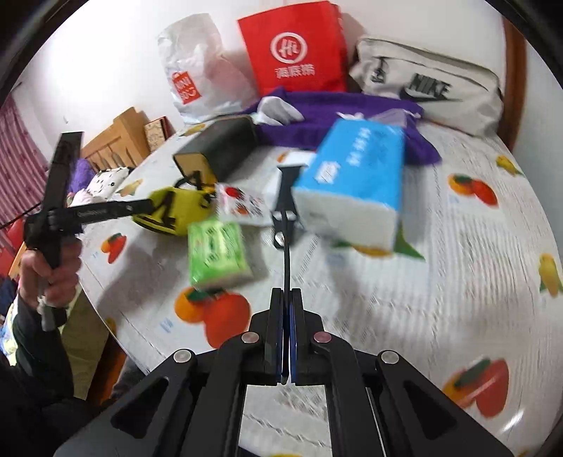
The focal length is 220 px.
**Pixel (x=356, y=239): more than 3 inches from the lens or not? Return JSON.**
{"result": true}

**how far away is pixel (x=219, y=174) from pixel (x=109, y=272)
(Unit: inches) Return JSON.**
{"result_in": 8.8}

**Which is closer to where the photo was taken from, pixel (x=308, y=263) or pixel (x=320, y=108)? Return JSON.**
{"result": "pixel (x=308, y=263)"}

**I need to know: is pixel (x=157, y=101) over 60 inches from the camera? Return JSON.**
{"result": false}

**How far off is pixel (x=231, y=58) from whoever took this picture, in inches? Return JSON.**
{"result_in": 19.2}

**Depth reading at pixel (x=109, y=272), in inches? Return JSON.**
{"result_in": 9.5}

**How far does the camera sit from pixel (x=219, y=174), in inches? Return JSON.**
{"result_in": 11.3}

